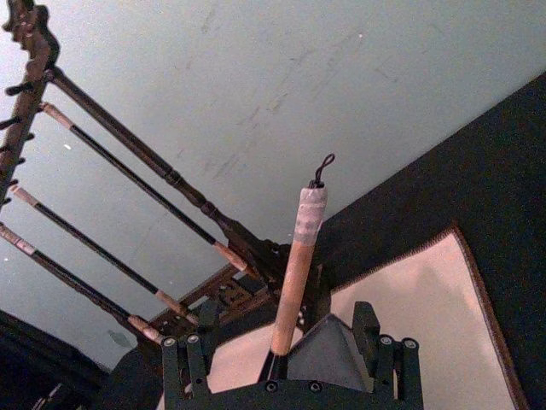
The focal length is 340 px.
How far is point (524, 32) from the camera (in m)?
0.323
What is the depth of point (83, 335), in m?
0.923
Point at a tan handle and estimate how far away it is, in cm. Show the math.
Pixel: (311, 207)
Edges: (286, 268), (307, 273)
Span in the image = sqrt((307 - 286)^2 + (273 - 268)^2) = 22 px
True span: about 1.3 cm
Distance from the camera = focal length * true span / span in the image = 340 * 1.3 / 22 = 20.1 cm
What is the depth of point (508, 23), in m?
0.322
